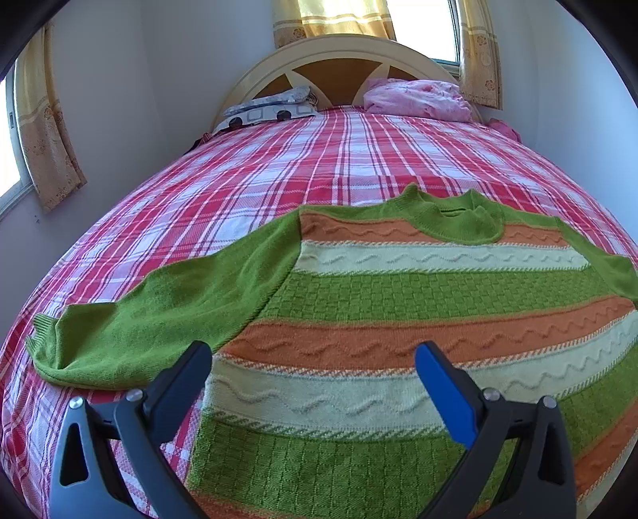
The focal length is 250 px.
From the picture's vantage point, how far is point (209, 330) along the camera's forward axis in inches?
6.41

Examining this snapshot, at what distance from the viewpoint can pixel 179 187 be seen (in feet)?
1.554

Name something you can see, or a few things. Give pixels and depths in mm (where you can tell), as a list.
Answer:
- small knitted sweater (419, 304): 160 mm
- curved headboard (343, 52)
- patterned pillow (271, 110): 1095 mm

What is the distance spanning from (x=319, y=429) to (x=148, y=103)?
7.199 feet

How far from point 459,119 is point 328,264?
3.866ft

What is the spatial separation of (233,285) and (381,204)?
179mm

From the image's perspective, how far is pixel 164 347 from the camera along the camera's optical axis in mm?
159

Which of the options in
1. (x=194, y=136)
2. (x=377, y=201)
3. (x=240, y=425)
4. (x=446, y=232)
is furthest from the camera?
(x=194, y=136)

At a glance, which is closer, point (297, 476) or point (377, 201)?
point (297, 476)

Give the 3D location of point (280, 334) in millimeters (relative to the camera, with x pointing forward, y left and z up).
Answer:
(156, 20, -41)

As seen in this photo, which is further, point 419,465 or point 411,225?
point 411,225

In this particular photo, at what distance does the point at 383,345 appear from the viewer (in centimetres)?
14.0

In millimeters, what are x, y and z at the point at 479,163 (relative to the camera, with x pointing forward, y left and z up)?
(380, -349, 224)

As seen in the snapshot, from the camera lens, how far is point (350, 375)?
5.10 inches

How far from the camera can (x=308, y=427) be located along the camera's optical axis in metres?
0.110

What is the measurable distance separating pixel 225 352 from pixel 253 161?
49.4 cm

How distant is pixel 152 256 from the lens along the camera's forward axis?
27.0 centimetres

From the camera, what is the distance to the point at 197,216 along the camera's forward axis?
0.323 meters
